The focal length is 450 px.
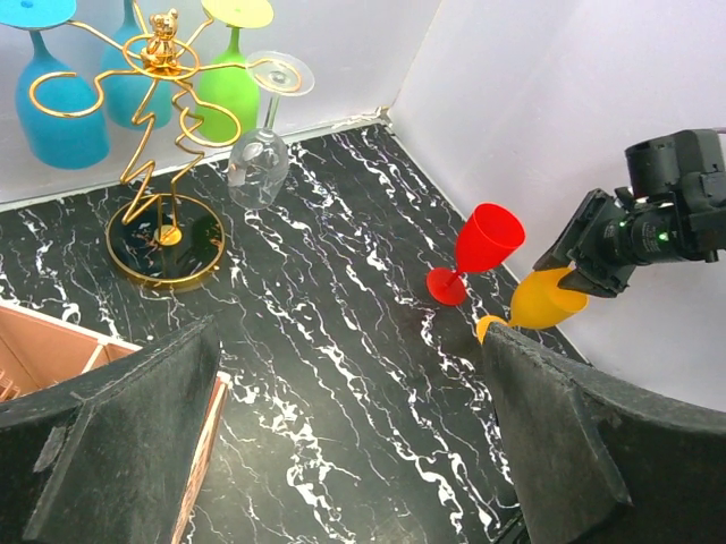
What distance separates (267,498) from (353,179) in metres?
0.552

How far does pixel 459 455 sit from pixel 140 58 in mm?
597

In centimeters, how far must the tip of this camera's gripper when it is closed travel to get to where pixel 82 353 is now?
24.2

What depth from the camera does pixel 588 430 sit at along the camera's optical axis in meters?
0.081

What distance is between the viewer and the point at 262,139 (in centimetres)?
49.5

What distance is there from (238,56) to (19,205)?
369 mm

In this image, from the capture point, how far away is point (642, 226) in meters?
0.432

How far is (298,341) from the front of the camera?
24.48 inches

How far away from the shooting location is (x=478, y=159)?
2.773ft

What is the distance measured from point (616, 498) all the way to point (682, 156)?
1.451ft

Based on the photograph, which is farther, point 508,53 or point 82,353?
point 508,53

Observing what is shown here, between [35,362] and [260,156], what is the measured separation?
0.955ft

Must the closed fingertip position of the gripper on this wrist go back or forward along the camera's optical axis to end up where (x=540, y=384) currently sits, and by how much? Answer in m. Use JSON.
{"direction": "back", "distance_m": 0.048}

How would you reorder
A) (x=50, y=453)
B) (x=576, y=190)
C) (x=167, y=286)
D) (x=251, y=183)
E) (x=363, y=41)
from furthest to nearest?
(x=363, y=41), (x=576, y=190), (x=167, y=286), (x=251, y=183), (x=50, y=453)

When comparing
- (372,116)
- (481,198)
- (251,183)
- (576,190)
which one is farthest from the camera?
(372,116)

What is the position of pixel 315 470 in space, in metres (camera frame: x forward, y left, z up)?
(0.536, 0.047, -0.237)

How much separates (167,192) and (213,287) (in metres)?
0.185

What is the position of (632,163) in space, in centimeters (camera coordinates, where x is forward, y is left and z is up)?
(43.0, -27.1, 10.9)

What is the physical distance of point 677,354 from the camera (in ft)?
2.271

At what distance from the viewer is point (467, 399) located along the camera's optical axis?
656 mm

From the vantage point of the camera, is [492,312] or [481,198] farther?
[481,198]

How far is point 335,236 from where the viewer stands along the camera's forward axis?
0.745 meters

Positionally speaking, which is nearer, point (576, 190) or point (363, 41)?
point (576, 190)

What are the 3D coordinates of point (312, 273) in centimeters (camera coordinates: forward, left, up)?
(69.0, 6.5, 0.2)

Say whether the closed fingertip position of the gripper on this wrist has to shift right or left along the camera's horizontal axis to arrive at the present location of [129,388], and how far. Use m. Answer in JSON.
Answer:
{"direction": "left", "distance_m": 0.044}

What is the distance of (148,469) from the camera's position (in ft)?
0.323

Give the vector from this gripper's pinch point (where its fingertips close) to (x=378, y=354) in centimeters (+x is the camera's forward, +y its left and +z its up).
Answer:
(50.2, -3.6, -9.7)
